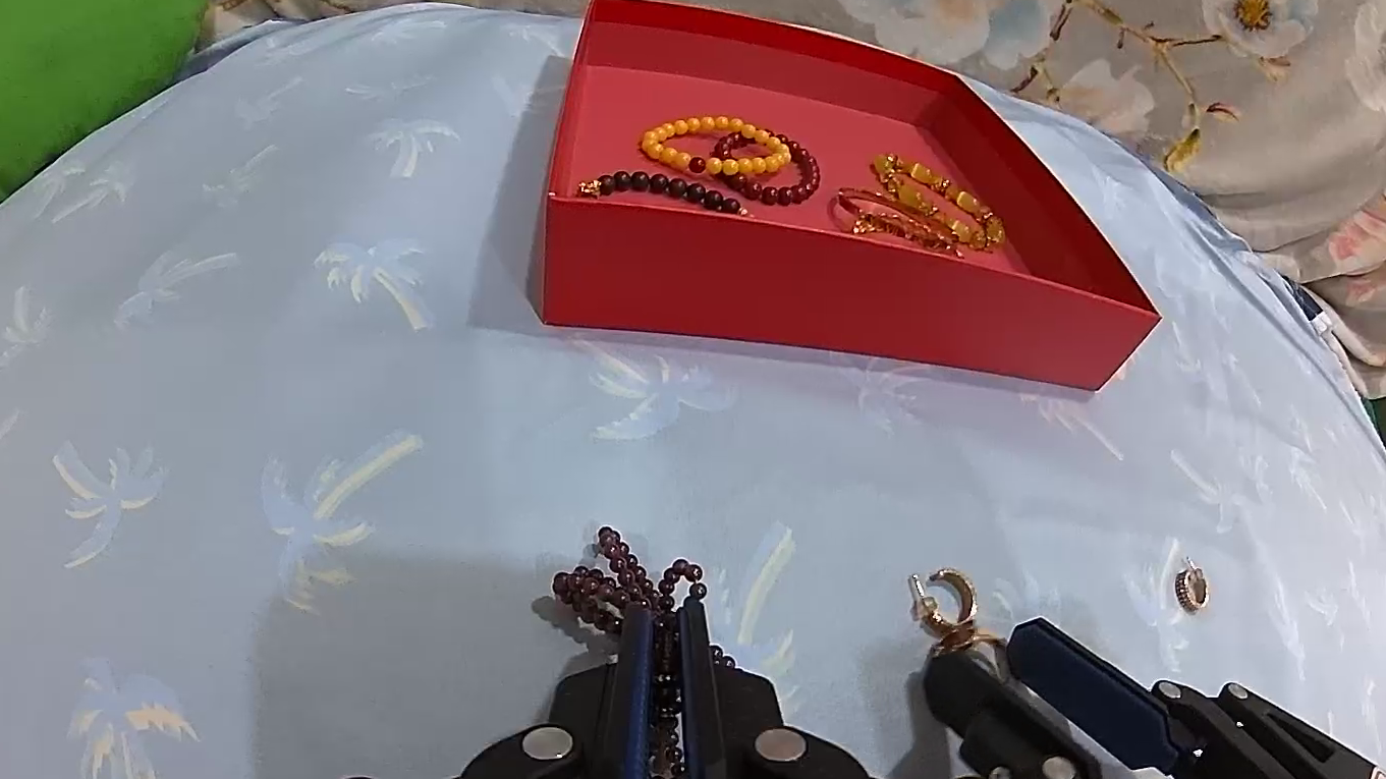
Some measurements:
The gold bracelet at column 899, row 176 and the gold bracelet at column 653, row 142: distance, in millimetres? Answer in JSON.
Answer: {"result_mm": 142}
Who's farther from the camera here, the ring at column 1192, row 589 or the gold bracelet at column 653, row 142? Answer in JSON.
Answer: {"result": "gold bracelet"}
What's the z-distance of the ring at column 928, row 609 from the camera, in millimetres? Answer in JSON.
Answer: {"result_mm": 152}
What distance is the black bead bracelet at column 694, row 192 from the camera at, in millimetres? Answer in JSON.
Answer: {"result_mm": 246}
